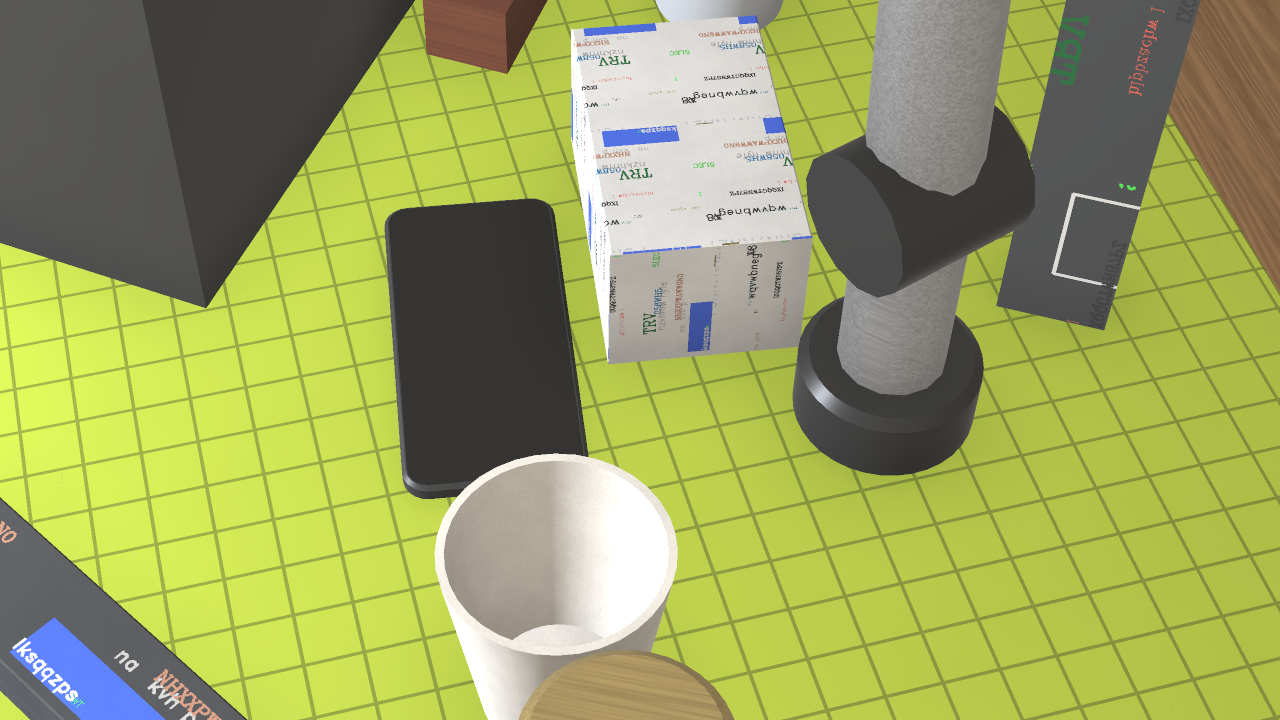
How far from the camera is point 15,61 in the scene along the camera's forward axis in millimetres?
803

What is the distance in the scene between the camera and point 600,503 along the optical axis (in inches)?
28.86

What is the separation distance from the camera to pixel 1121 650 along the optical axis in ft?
2.570

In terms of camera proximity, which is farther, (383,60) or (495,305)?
(383,60)

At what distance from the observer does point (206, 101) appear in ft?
2.697

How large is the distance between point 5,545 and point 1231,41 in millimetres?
1474

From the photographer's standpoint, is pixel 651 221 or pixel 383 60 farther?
pixel 383 60

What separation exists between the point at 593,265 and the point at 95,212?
0.202 m

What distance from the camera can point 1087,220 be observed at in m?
0.836

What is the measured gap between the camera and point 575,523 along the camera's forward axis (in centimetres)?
74.4

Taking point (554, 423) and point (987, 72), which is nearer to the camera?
point (987, 72)

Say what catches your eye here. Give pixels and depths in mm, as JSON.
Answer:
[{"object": "phone", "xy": [479, 341], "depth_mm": 859}, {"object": "cup", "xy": [551, 571], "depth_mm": 761}]

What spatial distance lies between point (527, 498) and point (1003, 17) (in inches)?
8.88

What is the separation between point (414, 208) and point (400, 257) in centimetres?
2.8

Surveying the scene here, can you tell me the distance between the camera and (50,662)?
2.404 feet

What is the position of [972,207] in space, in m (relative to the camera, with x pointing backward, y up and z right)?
(-0.735, 0.052, 0.114)

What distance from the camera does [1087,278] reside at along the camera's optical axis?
860mm

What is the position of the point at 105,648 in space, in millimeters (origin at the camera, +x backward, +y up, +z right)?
(-737, -99, -184)
